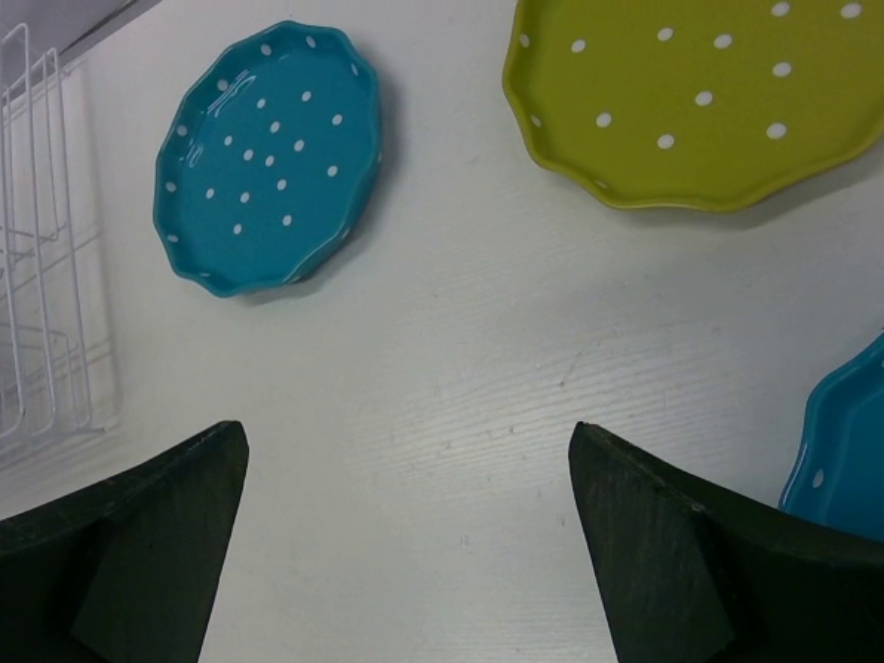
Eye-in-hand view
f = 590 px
### The teal dotted plate at column 269, row 156 right of the gripper?
No.

### The lime green dotted plate at column 706, row 97 right of the gripper?
Yes.

### Is the lime green dotted plate at column 706, row 97 beyond where the jaws end up after a 30 cm advance along their pointing direction?
No.

### Depth estimate for the teal dotted plate at column 269, row 156, please.
Roughly 40.7 cm.

